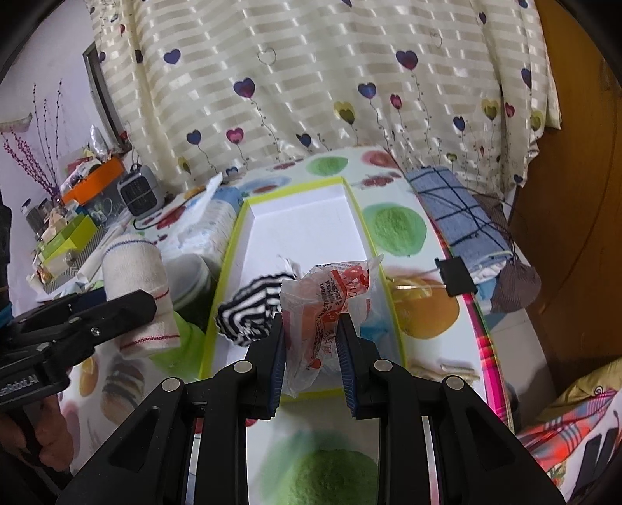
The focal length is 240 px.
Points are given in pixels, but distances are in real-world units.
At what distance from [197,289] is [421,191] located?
0.597m

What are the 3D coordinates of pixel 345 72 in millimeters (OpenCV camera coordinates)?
(92, -474, 461)

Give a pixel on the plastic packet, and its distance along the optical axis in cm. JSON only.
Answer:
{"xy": [327, 299], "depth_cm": 10.9}

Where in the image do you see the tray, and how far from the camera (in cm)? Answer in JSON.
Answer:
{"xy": [299, 202], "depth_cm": 35.0}

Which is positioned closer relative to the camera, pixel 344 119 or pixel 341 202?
pixel 341 202

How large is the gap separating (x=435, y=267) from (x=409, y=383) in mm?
182

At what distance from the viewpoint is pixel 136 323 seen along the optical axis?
0.098 m

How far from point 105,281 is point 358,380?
14.9cm

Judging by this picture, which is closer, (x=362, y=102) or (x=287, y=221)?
(x=287, y=221)

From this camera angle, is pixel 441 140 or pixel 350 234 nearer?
pixel 350 234

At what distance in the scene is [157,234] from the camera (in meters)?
0.437

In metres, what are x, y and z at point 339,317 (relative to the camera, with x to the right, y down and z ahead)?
(0.014, 0.027, 0.111)

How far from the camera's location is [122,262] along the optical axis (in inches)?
4.27

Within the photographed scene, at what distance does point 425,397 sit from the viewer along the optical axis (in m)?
0.064

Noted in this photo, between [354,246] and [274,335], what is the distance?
18.5 cm

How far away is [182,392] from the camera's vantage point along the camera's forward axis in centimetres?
6.3

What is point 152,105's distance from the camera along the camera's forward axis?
48.2cm

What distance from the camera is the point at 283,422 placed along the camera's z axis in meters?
0.150

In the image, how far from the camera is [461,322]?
6.67 inches
